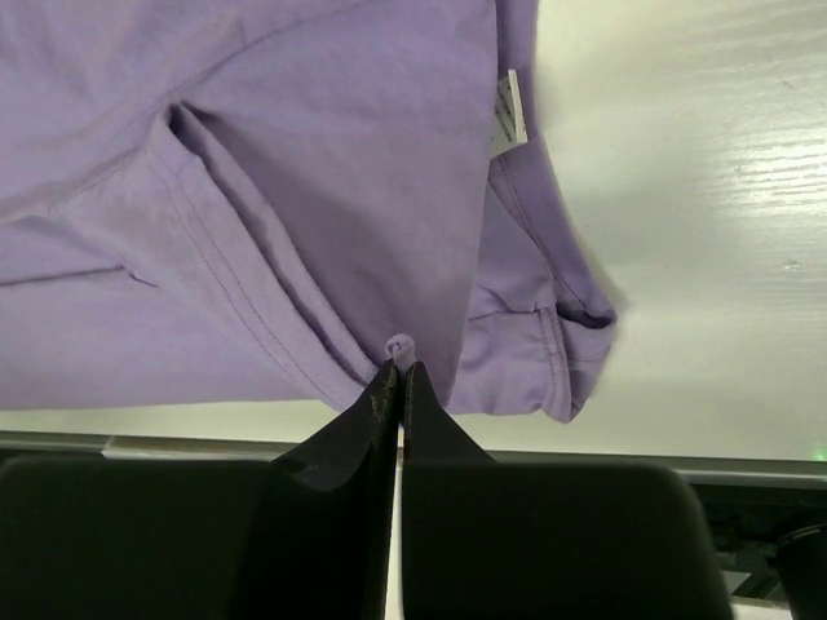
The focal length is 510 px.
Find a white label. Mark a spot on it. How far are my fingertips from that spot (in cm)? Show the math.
Where the fingertips would meet: pixel (405, 371), depth ≈ 14.9 cm
White label: pixel (509, 123), depth ≈ 18.8 cm
Ahead = object depth − fingertip depth = 18.8 − 14.9 = 3.9 cm
Right of the fingertips ≈ 3.7 cm
Down from the fingertips ≈ -8.7 cm
Total distance = √(ahead² + right² + down²) = √(3.9² + 3.7² + (-8.7)²) = 10.2 cm
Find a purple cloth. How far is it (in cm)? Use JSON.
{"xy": [248, 196], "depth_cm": 22.5}
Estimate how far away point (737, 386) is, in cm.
24.2
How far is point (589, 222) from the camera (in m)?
0.212
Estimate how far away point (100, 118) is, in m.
0.232
